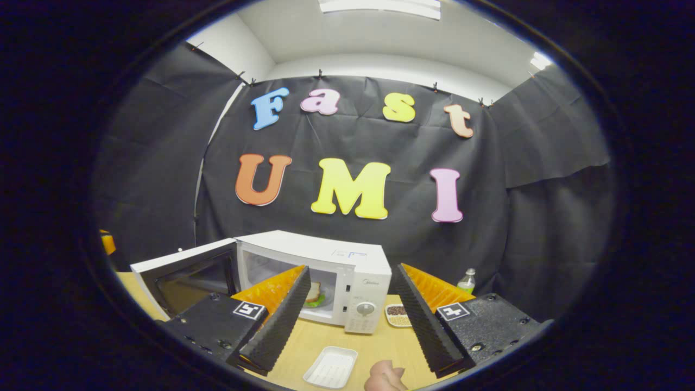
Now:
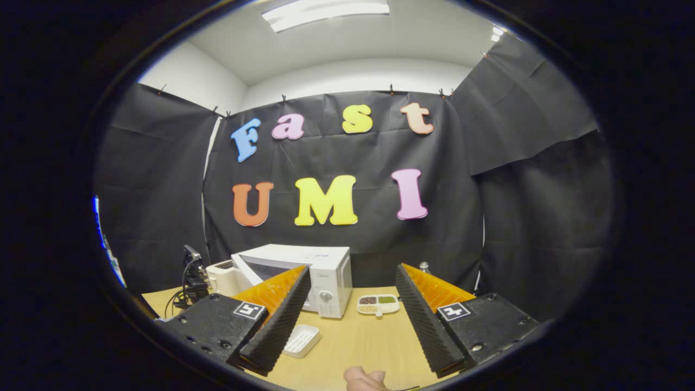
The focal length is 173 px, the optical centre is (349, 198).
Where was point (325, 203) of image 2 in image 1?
[352, 191]
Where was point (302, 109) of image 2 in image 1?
[339, 87]
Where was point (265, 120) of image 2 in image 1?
[295, 91]
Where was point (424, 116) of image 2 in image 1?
[466, 120]
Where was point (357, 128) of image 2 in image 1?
[398, 116]
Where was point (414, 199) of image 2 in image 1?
[450, 201]
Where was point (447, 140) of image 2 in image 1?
[484, 148]
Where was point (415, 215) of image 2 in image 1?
[450, 218]
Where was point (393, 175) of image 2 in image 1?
[432, 172]
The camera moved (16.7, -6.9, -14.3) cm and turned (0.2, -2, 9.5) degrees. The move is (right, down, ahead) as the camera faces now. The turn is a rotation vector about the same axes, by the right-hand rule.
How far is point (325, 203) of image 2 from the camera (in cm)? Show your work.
Same point in image 1: (352, 191)
Lens distortion: small
Corrected for the turn = (352, 191) rotated by (-0.2, 2, -9.5) degrees = (357, 191)
Shift in x = 357 - 325 = 32 px
Pixels from centre = 357 - 349 = 8 px
Depth = (focal length * move right - pixels from centre * move ahead) / shift = (173 * 16.7 - 8 * (-14.3)) / 32 = (2889.1 - (-114.4)) / 32 = 3003.5 / 32 = 93.9 cm
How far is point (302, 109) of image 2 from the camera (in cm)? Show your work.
Same point in image 1: (339, 87)
Lens distortion: too large to triangulate
Estimated depth: about 98.5 cm
